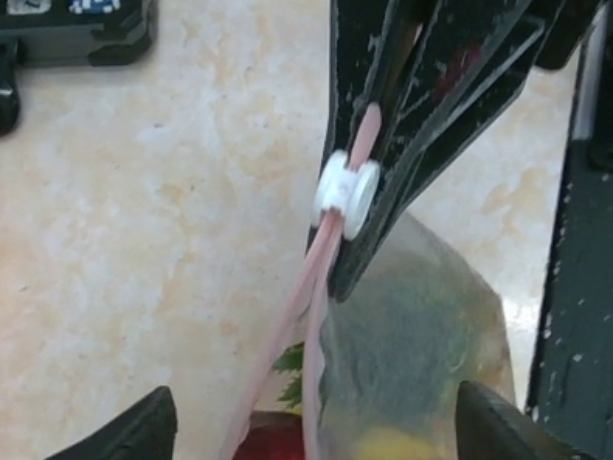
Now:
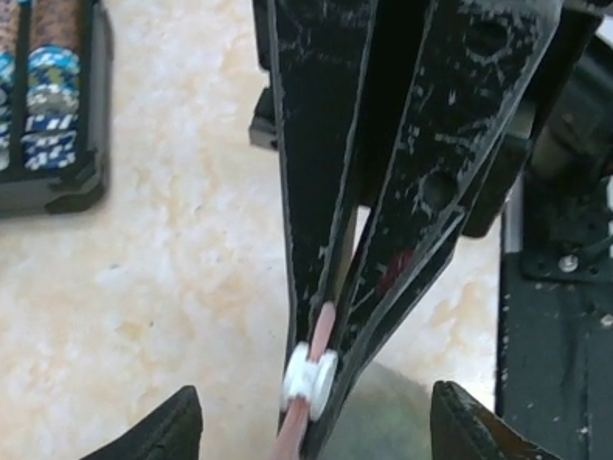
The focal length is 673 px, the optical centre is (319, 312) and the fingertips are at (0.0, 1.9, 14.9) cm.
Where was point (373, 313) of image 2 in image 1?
[425, 123]
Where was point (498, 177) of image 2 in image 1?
out of view
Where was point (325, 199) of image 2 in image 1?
out of view
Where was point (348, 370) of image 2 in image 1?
[390, 192]
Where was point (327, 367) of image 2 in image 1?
[366, 178]
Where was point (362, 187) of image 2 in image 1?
out of view
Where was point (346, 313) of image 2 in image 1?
[394, 120]
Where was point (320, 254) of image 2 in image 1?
[370, 45]
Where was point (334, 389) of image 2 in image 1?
[373, 211]
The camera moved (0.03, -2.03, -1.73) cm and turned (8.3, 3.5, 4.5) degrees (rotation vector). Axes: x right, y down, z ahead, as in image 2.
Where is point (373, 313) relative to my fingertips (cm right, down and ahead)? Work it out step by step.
In image 1: (425, 123)
Lens distortion: small
Corrected for the turn = (425, 123) rotated by (-8.3, -3.5, -4.5) degrees = (370, 220)
Parallax in y = 220 − 313 = -93 px
Pixels from centre = 220 − 312 = -92 px
Depth = (focal length × move down − pixels from centre × move ahead) ÷ parallax = (673 × (-2.03) − (-92) × (-1.73)) ÷ (-93) = (-1366.19 − 159.16) ÷ (-93) = -1525.35 ÷ (-93) = 16.4 cm
Right of the camera = (x − centre x) × depth ÷ focal length = (373 − 319) × 16.4 ÷ 673 = 1.3 cm
Down from the camera = (y − centre y) × depth ÷ focal length = (313 − 312) × 16.4 ÷ 673 = 0.0 cm
From the fingertips = (right, down, depth) − fingertips = (1.3, 0.0, 16.4) − (0.0, 1.9, 14.9) = (1.3, -1.9, 1.5) cm
Between the fingers? no
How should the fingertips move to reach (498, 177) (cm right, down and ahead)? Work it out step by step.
In image 1: out of view, so can't triangulate
Depth ≈ 17.3 cm
Right of the camera = (x − centre x) × depth ÷ focal length = (498 − 319) × 17.3 ÷ 673 = 4.6 cm
Down from the camera = (y − centre y) × depth ÷ focal length = (177 − 312) × 17.3 ÷ 673 = -3.5 cm
From the fingertips = (right, down, depth) − fingertips = (4.6, -3.5, 17.3) − (0.0, 1.9, 14.9) = (4.6, -5.4, 2.4) cm
Between the fingers? no
